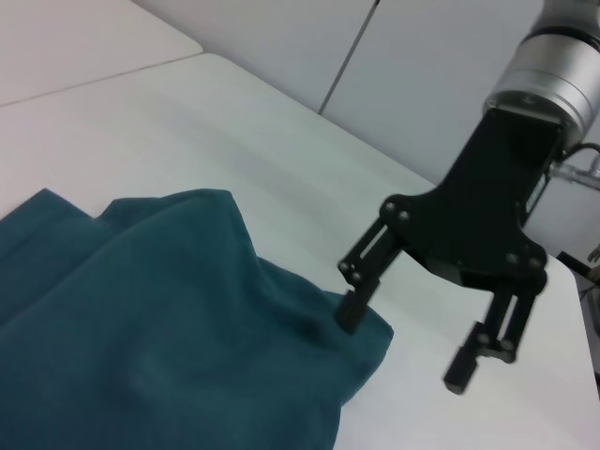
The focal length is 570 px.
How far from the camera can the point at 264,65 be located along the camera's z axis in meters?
0.809

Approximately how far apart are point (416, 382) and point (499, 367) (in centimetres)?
10.9

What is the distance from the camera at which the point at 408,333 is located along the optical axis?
1.589 ft

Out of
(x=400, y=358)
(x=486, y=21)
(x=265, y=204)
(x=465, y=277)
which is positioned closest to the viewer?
(x=465, y=277)

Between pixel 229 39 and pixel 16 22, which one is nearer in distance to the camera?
pixel 16 22

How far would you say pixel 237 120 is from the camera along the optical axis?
66.9 centimetres

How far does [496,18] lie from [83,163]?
19.82 inches

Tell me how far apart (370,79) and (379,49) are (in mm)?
40

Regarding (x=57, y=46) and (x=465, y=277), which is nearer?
(x=465, y=277)

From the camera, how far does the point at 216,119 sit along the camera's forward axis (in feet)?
2.119

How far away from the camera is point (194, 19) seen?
2.683 ft

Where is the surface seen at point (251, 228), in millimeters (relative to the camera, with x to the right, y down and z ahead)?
(-37, -1, 504)

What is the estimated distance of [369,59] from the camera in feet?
2.480

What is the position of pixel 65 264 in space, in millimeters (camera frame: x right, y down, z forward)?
(-148, 23, 372)

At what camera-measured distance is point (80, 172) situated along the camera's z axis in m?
0.458

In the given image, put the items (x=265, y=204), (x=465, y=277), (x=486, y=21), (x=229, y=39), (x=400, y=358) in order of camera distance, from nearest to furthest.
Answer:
(x=465, y=277) → (x=400, y=358) → (x=265, y=204) → (x=486, y=21) → (x=229, y=39)

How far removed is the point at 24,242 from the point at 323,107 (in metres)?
0.512

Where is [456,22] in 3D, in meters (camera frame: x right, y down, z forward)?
(0.198, -0.251, 0.703)

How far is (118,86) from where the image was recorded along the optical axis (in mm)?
603

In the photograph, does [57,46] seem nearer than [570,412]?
No

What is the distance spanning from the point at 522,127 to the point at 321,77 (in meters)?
0.525

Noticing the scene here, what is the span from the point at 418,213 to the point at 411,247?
0.018 metres

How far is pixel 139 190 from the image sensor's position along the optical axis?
18.70 inches
